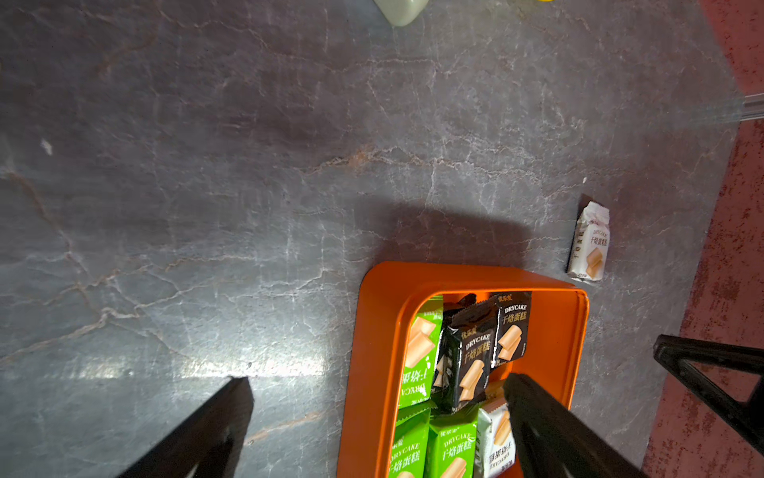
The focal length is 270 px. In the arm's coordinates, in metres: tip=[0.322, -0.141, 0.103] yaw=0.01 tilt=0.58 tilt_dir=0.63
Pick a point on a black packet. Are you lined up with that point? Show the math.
Black packet: at (470, 331)
Spot straight below the gripper: (313, 300)
Offset right in the image ≈ 0.102 m
Offset up in the image ≈ -0.027 m
Image right, in the arm's axes = (cos(yaw), sin(yaw)) = (cos(0.01), sin(0.01)) = (1.000, 0.010)
Image up, in the arm's axes = (-sin(yaw), cos(yaw)) = (-0.010, 1.000)
Move = offset right * image right + offset up * image up = 0.102 * (1.000, 0.010) + (-0.027) * (-0.010, 1.000) = (0.102, -0.026) m
New position = tip + move = (0.322, -0.141) + (0.102, -0.026) = (0.424, -0.167) m
Length of the move = sqrt(0.102^2 + (-0.026)^2) = 0.105 m
Lined up (within 0.02 m)? 0.105 >= 0.02, so no
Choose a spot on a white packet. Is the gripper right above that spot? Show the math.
White packet: at (593, 228)
Spot straight below the gripper: (313, 300)
Offset right in the image ≈ 0.307 m
Offset up in the image ≈ 0.029 m
Image right, in the arm's axes = (cos(yaw), sin(yaw)) = (cos(0.01), sin(0.01)) = (1.000, 0.010)
Image up, in the arm's axes = (-sin(yaw), cos(yaw)) = (-0.010, 1.000)
Move = offset right * image right + offset up * image up = 0.307 * (1.000, 0.010) + 0.029 * (-0.010, 1.000) = (0.307, 0.032) m
New position = tip + move = (0.322, -0.141) + (0.307, 0.032) = (0.629, -0.109) m
Length of the move = sqrt(0.307^2 + 0.032^2) = 0.309 m
Lined up (within 0.02 m)? 0.309 >= 0.02, so no
